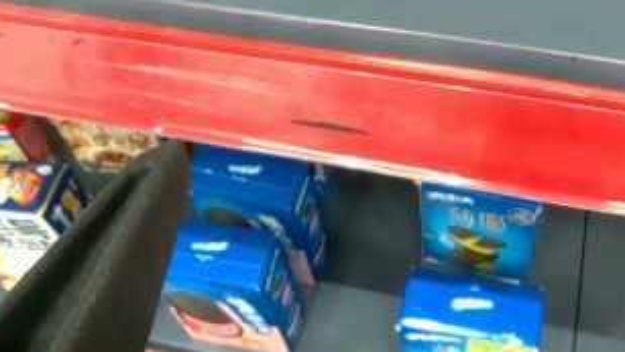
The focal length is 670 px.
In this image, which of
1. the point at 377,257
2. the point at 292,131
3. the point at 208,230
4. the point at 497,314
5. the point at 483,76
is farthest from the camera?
the point at 377,257

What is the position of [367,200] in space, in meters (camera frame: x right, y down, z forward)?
(0.056, 0.025, 0.666)

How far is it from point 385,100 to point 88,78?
0.368 ft

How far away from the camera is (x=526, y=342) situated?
433 mm

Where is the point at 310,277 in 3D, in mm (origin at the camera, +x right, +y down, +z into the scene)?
(0, 92, 603)

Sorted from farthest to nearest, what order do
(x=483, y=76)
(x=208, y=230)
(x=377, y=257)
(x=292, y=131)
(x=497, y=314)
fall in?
(x=377, y=257) → (x=208, y=230) → (x=497, y=314) → (x=292, y=131) → (x=483, y=76)

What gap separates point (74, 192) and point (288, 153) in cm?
37.8

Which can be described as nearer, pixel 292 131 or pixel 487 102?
pixel 487 102

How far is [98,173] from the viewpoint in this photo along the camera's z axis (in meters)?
0.722

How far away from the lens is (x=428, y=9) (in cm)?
21.4

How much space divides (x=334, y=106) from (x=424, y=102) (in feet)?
0.102

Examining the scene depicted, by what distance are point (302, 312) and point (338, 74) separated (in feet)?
1.360

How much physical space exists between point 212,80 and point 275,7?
0.111 feet

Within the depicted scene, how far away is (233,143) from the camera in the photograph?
0.250m

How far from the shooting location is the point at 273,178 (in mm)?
545

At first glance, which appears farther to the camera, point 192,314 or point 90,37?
point 192,314

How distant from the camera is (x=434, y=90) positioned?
207mm

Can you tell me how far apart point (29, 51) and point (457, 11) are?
0.155 m

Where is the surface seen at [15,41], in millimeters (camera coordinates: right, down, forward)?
(-106, -48, 256)

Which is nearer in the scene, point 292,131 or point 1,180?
point 292,131

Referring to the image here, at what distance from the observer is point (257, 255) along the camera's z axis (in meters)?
0.514

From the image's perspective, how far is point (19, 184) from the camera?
0.565 meters

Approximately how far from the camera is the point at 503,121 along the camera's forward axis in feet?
0.672
